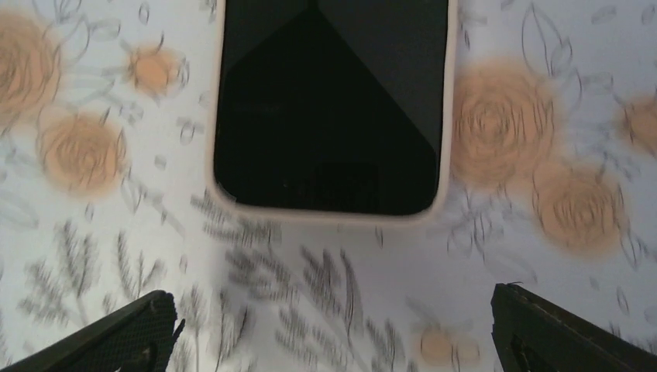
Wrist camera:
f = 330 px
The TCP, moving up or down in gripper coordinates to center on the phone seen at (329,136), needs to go 42 millimeters up.
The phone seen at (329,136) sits 51 millimeters from the gripper's fingertips.
